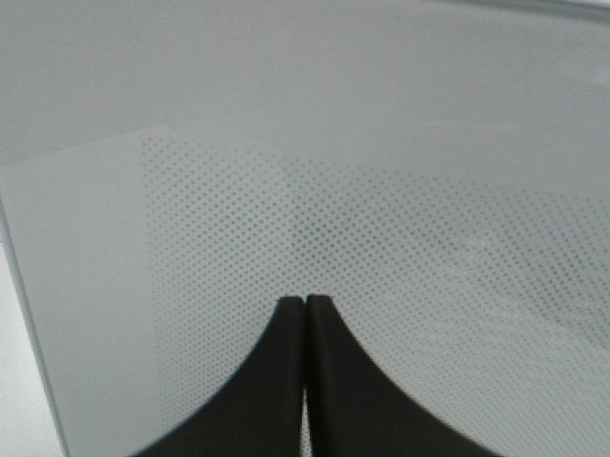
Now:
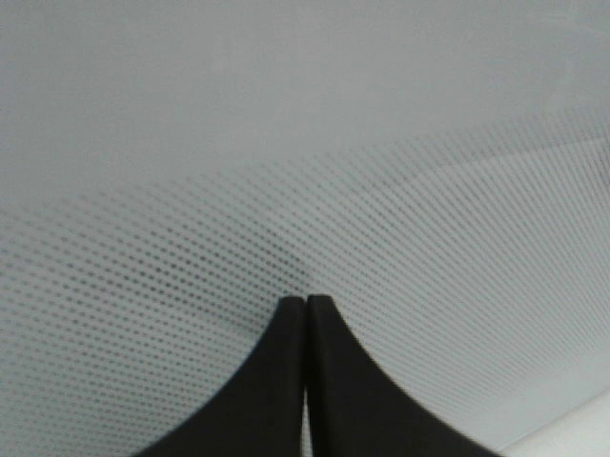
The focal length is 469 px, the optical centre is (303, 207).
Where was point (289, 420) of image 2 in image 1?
on the gripper
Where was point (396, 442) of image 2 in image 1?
on the gripper
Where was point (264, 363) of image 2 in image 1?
on the gripper
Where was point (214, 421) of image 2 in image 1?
on the gripper
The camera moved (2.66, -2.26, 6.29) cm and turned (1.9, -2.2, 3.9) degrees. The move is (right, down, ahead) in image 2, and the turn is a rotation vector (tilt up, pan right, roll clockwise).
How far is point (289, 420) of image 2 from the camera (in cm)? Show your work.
Match in image 1: it moves with the camera, so can't triangulate
Depth ≈ 6.7 cm
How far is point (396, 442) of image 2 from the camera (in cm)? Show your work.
Match in image 1: it moves with the camera, so can't triangulate
Depth ≈ 6.1 cm
